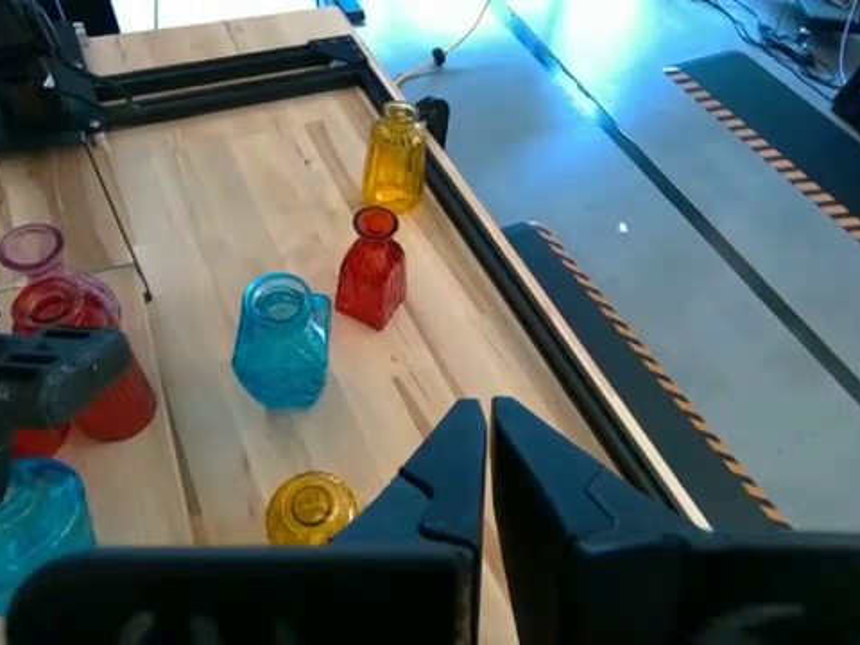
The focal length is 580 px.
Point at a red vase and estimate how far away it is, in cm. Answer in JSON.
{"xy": [373, 271], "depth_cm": 49.4}
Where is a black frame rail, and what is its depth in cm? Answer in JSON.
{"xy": [158, 95], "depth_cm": 66.9}
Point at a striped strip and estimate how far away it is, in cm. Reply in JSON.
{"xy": [807, 187], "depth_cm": 215.6}
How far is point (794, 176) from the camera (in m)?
2.182
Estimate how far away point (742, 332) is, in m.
1.725
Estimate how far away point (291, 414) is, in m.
0.485
